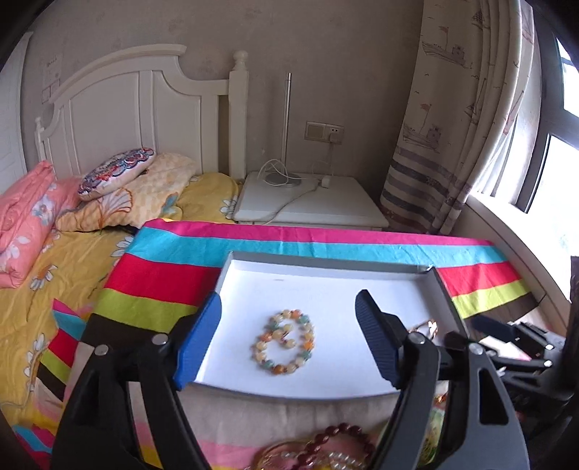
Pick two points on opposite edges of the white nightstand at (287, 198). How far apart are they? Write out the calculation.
True span ≈ 51.2 cm
Endpoints: (239, 196), (374, 203)
Span in the image = √((374 − 239)² + (203 − 196)²) = 135 px
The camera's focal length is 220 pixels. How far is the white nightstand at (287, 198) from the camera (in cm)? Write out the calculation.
Depth = focal length × true span / span in the image = 220 × 51.2 / 135 = 83.4 cm
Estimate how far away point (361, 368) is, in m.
0.19
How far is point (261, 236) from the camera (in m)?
0.35
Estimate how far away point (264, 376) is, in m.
0.18
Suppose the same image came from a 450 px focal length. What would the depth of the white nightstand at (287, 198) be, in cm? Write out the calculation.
Depth = focal length × true span / span in the image = 450 × 51.2 / 135 = 170.7 cm
